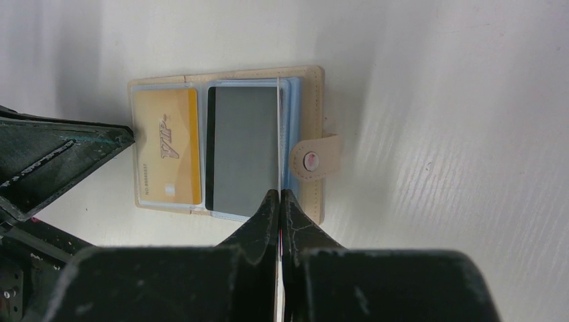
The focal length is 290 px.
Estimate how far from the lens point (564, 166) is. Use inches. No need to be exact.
around 6 in
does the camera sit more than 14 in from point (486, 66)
no
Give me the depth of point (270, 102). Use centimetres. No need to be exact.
around 18 cm
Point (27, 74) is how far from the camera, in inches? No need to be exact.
around 11 in
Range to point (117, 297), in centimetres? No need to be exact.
around 3 cm
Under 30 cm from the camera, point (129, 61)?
yes
